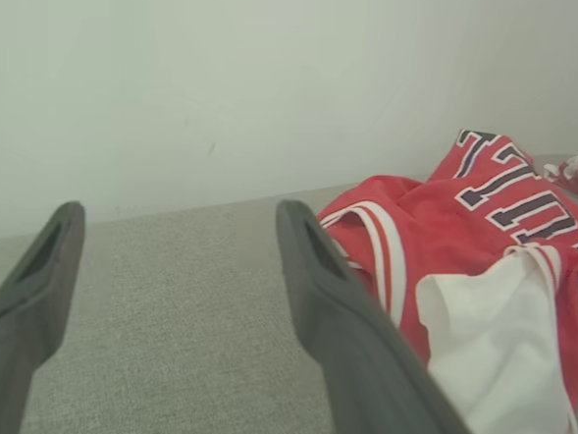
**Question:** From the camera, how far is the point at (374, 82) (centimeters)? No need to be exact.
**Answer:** 66cm, roughly.

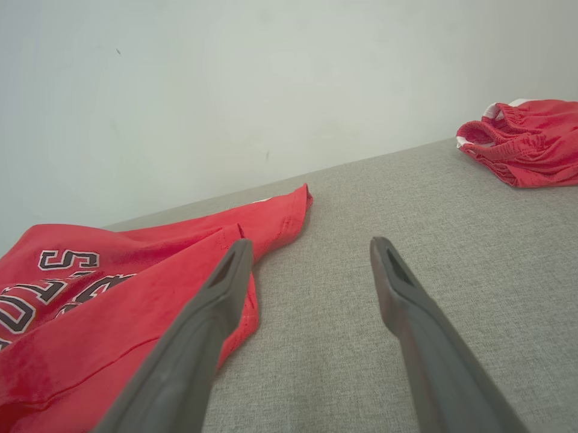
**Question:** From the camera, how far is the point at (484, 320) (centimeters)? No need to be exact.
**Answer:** 16cm, roughly.

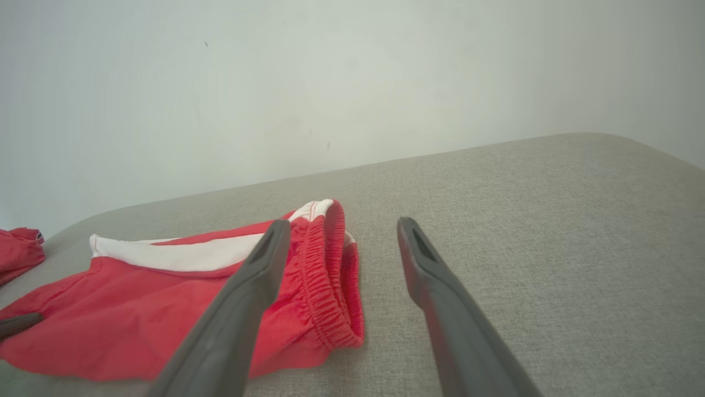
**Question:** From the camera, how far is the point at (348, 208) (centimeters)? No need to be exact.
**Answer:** 32cm, roughly.

